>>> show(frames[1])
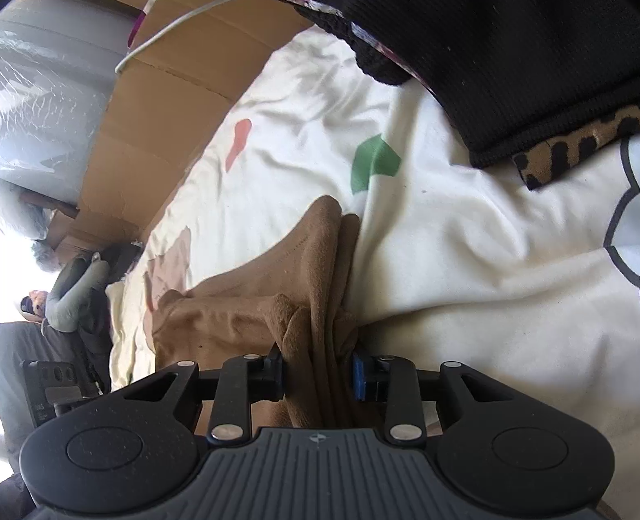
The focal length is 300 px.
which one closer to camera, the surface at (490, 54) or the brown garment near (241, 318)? the surface at (490, 54)
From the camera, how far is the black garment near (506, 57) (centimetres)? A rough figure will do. 8 centimeters
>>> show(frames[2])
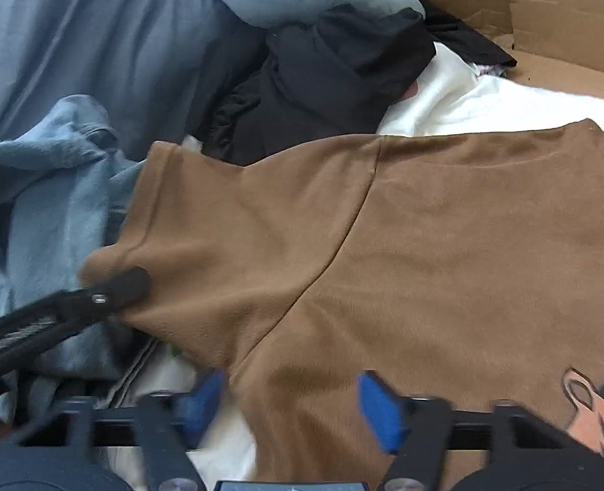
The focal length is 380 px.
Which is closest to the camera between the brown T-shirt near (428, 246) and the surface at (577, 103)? the brown T-shirt near (428, 246)
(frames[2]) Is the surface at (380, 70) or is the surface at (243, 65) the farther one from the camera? the surface at (243, 65)
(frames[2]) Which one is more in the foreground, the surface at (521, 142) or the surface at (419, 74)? the surface at (521, 142)
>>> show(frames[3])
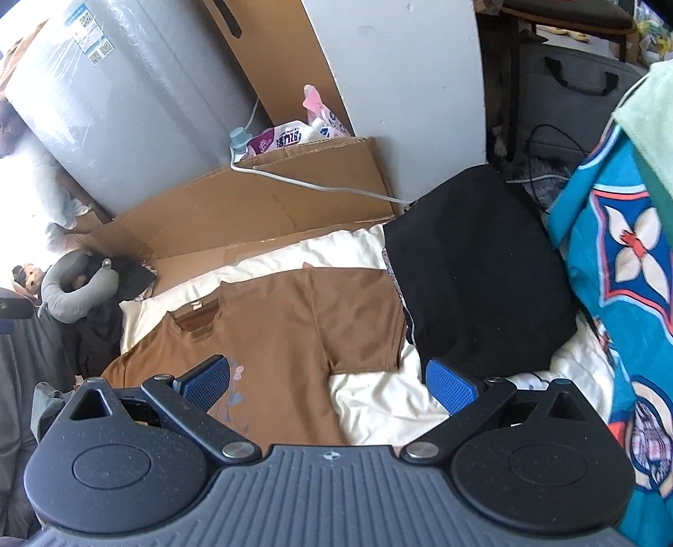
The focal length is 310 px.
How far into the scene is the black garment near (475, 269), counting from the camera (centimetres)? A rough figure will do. 43 centimeters
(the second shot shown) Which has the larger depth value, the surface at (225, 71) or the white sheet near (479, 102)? the surface at (225, 71)
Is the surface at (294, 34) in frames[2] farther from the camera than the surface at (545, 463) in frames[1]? yes
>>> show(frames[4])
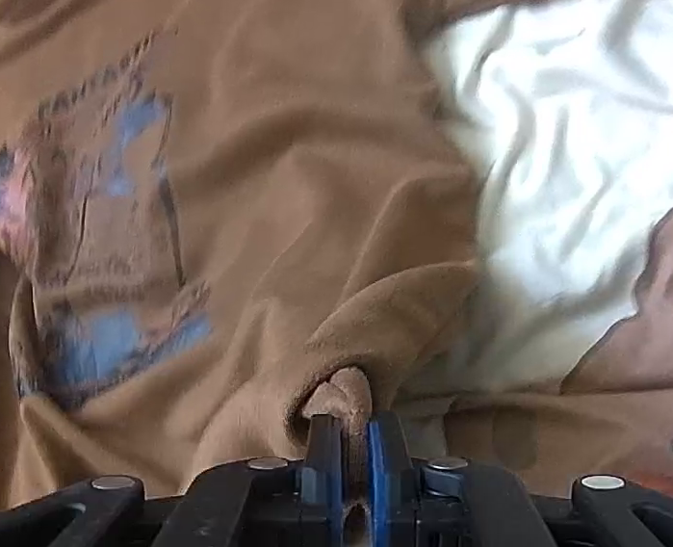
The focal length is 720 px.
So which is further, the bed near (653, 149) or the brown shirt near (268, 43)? the brown shirt
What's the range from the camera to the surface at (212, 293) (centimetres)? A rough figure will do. 38 centimeters
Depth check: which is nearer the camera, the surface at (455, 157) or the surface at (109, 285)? the surface at (455, 157)
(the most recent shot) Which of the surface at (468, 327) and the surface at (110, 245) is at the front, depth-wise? the surface at (468, 327)
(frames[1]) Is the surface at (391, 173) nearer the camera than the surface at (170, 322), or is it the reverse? the surface at (391, 173)
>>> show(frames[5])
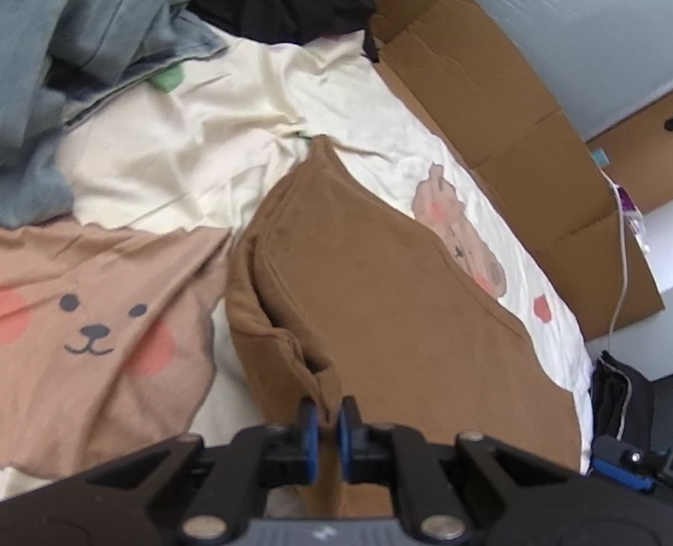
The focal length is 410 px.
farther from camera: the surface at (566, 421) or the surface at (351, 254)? the surface at (566, 421)
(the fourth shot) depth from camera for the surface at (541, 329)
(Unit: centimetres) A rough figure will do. 33 centimeters
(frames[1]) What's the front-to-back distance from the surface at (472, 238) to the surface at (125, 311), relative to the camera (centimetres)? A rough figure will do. 45 centimeters
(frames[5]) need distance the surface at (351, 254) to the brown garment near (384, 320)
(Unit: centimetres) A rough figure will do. 6 centimeters
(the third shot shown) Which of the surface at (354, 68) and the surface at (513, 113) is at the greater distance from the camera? the surface at (513, 113)
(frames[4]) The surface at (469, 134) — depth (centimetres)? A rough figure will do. 36 centimeters
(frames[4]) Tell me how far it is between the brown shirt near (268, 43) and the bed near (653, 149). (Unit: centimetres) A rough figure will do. 23 centimeters
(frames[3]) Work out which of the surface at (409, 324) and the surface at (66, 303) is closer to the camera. the surface at (409, 324)
